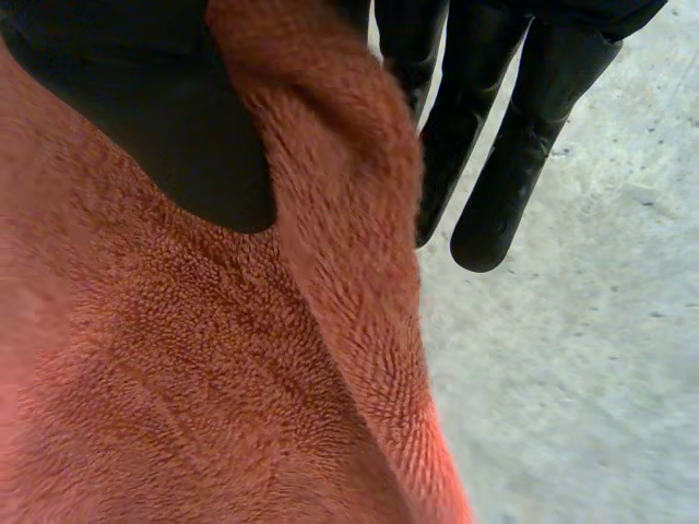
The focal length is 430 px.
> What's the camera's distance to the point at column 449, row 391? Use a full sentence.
The z-distance from the camera to the point at column 449, row 391 is 62.2 centimetres.
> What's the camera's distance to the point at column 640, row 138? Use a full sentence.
The z-distance from the camera to the point at column 640, row 138 is 57.8 centimetres.
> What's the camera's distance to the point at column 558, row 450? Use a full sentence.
The z-distance from the camera to the point at column 558, row 450 is 57.3 centimetres.
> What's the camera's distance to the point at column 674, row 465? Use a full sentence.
The z-distance from the camera to the point at column 674, row 465 is 53.3 centimetres.
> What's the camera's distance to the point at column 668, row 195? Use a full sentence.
The z-distance from the camera to the point at column 668, row 195 is 56.2 centimetres.
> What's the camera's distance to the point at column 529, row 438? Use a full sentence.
The z-distance from the camera to the point at column 529, row 438 is 58.5 centimetres.
